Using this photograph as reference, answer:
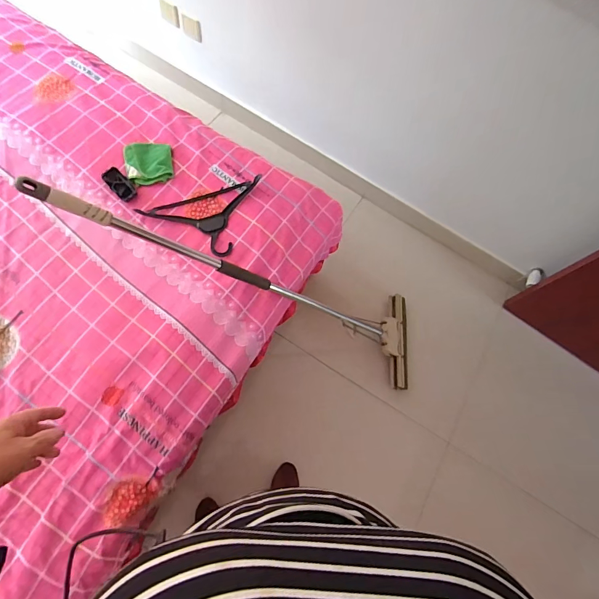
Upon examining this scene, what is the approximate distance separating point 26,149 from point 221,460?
140.3cm

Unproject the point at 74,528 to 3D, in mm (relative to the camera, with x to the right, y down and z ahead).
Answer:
(-483, 493, 821)

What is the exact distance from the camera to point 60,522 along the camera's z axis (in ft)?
2.688

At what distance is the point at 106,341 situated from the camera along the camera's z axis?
95.0 centimetres

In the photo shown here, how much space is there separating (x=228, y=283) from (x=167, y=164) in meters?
0.425

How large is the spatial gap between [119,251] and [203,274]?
0.240m

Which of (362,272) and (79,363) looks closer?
(79,363)

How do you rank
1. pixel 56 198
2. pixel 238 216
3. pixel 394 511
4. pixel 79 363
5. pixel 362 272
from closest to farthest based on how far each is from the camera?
pixel 56 198
pixel 79 363
pixel 238 216
pixel 394 511
pixel 362 272

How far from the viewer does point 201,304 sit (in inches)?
39.38

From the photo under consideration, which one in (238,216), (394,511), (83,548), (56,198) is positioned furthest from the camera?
(394,511)

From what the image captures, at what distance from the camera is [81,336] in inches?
37.49

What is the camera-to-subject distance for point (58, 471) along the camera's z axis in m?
0.847

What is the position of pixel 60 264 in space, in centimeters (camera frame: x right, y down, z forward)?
(-63.8, -9.5, 101.1)

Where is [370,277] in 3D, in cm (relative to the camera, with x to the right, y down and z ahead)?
(38.6, -12.3, 203.8)

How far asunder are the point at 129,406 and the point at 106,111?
92.8 centimetres

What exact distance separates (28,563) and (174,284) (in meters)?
0.662

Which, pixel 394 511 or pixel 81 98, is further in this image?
pixel 394 511

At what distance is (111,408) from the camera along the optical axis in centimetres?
89.7

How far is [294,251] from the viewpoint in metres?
1.134

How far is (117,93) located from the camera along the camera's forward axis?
1.256 metres

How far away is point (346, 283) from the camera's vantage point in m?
2.100

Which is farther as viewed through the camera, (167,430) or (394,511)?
(394,511)

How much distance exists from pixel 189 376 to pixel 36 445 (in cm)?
50.4
